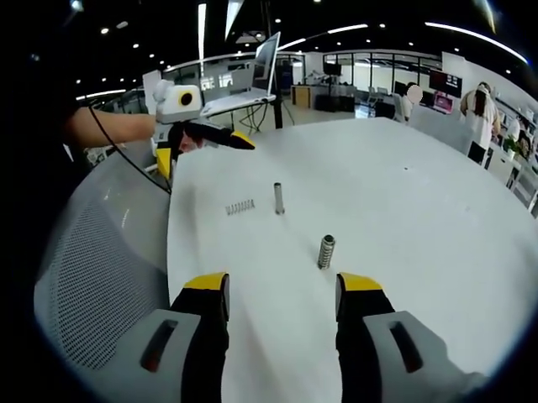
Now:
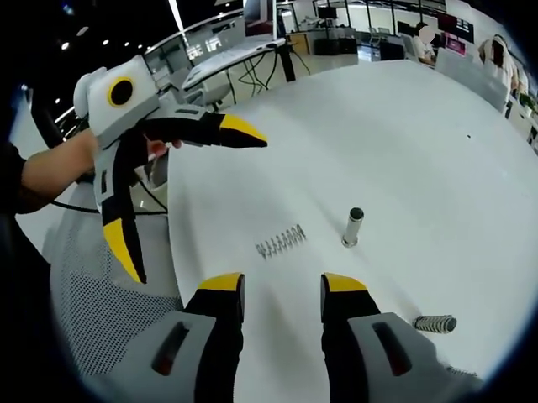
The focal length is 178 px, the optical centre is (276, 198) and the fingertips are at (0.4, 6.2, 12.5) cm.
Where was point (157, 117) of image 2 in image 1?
[195, 123]
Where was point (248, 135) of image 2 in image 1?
[246, 142]
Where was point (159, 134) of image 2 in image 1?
[191, 134]
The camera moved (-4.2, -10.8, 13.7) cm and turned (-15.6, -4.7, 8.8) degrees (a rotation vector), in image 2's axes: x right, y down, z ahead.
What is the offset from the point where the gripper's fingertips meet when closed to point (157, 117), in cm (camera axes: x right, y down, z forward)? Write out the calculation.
In image 1: (195, 123)
Lens distortion: too large to triangulate
Estimated depth ≈ 13.3 cm
Right of the camera ≈ -11.7 cm
Down from the camera ≈ -7.9 cm
From the fingertips = (right, down, depth) - fingertips = (-11.7, -7.9, 13.3) - (0.4, 6.2, 12.5) = (-12.1, -14.1, 0.8) cm
Between the fingers? no
